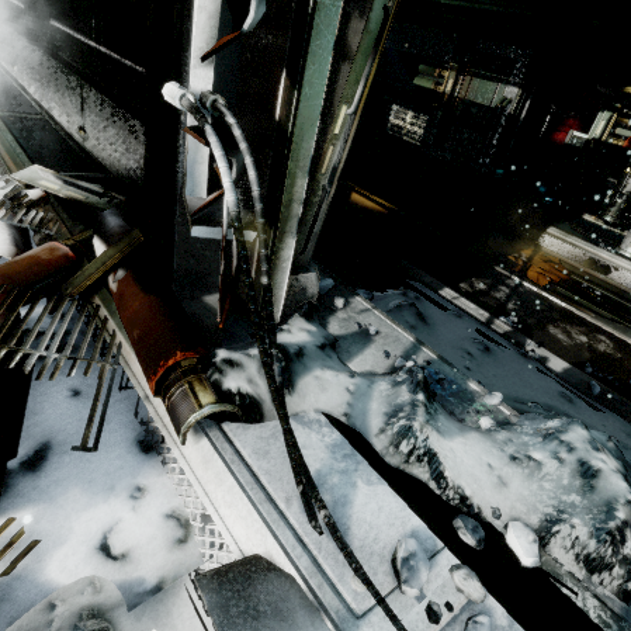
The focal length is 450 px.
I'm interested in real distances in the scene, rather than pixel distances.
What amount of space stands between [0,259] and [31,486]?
7.23 ft

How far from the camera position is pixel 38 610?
1.72 meters

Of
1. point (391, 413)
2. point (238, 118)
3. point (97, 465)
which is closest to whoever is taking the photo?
point (97, 465)

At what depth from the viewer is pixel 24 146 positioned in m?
5.14

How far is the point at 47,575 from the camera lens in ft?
5.94

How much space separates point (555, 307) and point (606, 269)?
13.7 ft

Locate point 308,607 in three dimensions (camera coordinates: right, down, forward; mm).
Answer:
(-20, 1031, 1580)

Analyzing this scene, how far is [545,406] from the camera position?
3.53m

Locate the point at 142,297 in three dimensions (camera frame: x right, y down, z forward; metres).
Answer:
(-1.03, -0.11, 2.77)

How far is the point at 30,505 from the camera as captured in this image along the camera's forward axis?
1.98m

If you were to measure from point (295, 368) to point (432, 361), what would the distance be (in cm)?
110

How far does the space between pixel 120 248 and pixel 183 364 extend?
49.8 inches

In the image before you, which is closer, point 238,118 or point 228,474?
point 228,474

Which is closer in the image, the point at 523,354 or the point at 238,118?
the point at 238,118

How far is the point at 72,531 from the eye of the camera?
193 cm

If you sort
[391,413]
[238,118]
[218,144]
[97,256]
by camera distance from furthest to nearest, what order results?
1. [97,256]
2. [238,118]
3. [391,413]
4. [218,144]

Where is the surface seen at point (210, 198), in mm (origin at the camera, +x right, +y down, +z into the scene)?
(-507, -568, 2235)

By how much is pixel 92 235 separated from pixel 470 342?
339 centimetres

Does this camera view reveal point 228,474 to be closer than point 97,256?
Yes

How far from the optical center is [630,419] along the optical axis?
3754 mm

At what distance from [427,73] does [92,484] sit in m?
12.0

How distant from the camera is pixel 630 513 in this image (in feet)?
6.42

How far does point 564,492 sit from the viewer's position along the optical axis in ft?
6.93
